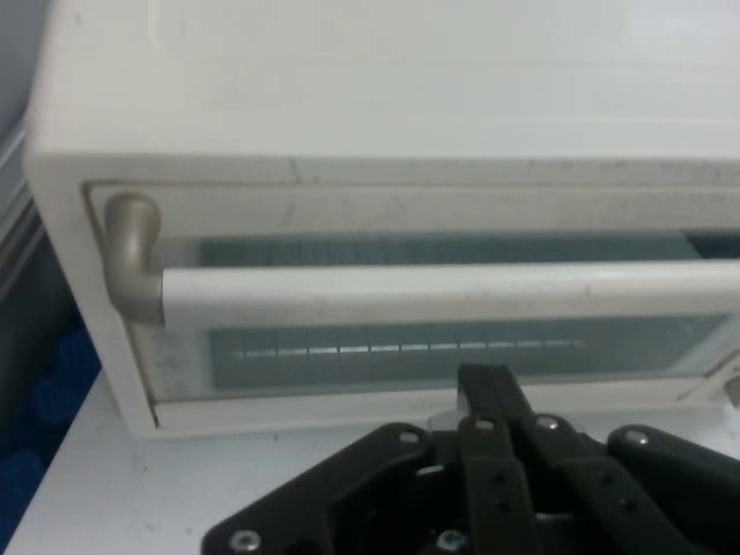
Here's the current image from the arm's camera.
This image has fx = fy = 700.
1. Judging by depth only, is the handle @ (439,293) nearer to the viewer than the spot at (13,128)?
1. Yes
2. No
1. Yes
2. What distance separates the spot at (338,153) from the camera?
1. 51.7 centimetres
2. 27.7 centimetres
2. 27.7 centimetres
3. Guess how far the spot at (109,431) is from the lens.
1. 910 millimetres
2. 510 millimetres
2. 510 millimetres
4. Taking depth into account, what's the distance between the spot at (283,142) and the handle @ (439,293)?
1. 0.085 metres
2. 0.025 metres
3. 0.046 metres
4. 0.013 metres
1. 0.085 metres
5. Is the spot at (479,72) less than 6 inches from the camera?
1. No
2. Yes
1. No
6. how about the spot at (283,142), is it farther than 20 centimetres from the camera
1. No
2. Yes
2. Yes
